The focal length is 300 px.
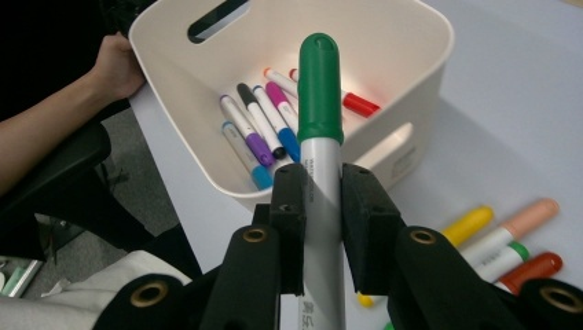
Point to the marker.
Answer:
(319,124)

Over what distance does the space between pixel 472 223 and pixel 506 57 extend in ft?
0.68

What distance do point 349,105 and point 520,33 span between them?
21.1 cm

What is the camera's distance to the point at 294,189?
0.280ft

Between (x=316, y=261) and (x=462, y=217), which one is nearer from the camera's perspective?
(x=316, y=261)

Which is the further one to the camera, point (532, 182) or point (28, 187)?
point (28, 187)

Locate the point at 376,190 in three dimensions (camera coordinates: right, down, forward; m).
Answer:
(0.023, 0.007, 0.083)

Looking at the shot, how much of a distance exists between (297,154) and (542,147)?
231 mm

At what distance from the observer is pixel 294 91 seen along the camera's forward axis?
363 mm

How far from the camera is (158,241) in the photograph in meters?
0.47

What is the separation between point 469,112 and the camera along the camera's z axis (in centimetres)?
31.0

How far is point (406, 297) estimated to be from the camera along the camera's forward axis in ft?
0.20

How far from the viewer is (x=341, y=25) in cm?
30.8

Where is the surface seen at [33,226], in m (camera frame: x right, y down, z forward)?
(-1.040, 0.247, 1.198)

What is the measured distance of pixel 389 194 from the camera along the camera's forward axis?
294mm

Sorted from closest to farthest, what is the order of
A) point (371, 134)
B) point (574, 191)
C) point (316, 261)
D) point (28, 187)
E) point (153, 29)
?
point (316, 261) → point (371, 134) → point (574, 191) → point (153, 29) → point (28, 187)

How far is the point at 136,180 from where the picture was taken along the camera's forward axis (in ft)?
4.38

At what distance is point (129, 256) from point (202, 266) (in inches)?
7.94
